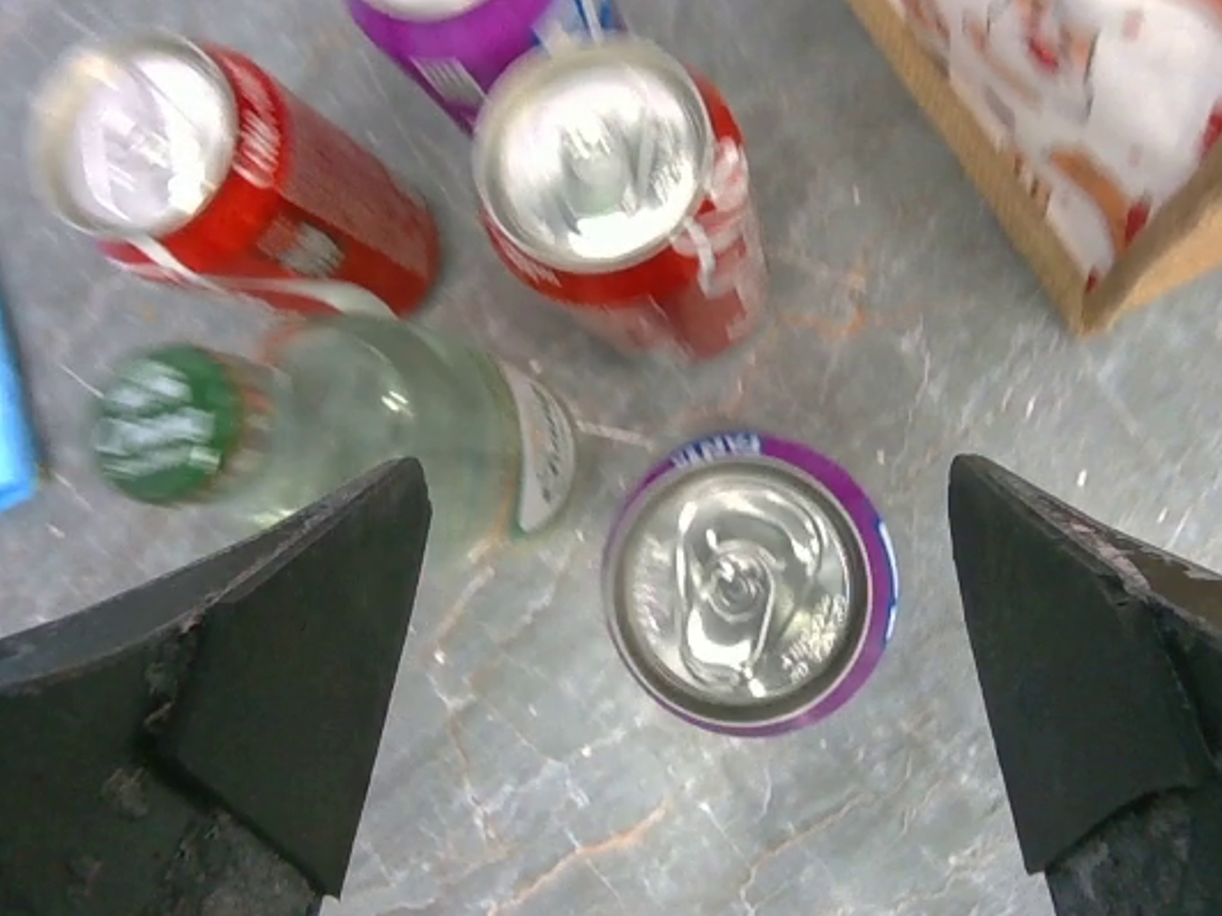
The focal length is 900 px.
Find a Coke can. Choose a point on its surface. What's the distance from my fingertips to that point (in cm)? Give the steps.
Where the fingertips would meet: pixel (682, 478), depth ≈ 14.9 cm
Coke can: pixel (173, 150), depth ≈ 21.8 cm
Forward = object depth - fingertip depth = 21.8 - 14.9 = 6.9 cm
Right of the fingertips ≈ -12.6 cm
Down from the fingertips ≈ -7.1 cm
Straight-line distance = sqrt(forward^2 + right^2 + down^2) = sqrt(6.9^2 + (-12.6)^2 + (-7.1)^2) = 16.0 cm
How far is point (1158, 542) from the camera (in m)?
0.276
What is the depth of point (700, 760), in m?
0.285
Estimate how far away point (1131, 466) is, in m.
0.281
